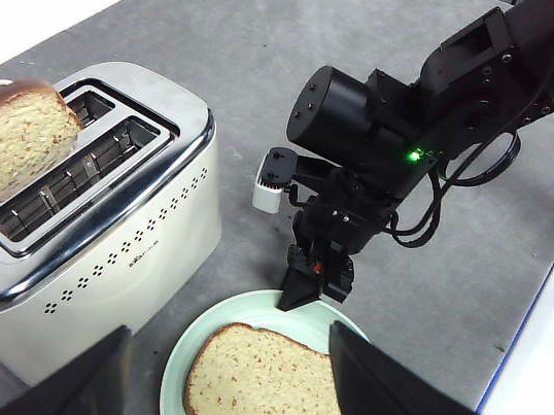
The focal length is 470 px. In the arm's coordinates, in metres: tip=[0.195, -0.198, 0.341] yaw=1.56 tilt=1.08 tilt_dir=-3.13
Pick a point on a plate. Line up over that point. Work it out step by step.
Plate: pixel (168, 399)
Where the gripper would land: below the picture
Error right in the picture ~ -0.077 m
Error up in the picture ~ 0.103 m
Picture right, in the arm's axes = (cos(yaw), sin(yaw)) = (cos(1.56), sin(1.56)) = (0.011, 1.000)
Picture up, in the arm's axes = (-sin(yaw), cos(yaw)) = (-1.000, 0.011)
Move = error right * picture right + error up * picture up = -0.077 * (0.011, 1.000) + 0.103 * (-1.000, 0.011) = (-0.104, -0.076) m
Goal = tip + move = (0.195, -0.198) + (-0.104, -0.076) = (0.091, -0.274) m
Distance to move = sqrt((-0.104)**2 + (-0.076)**2) = 0.129 m
Lined up to begin with (within 0.02 m)? 0.129 >= 0.02, so no
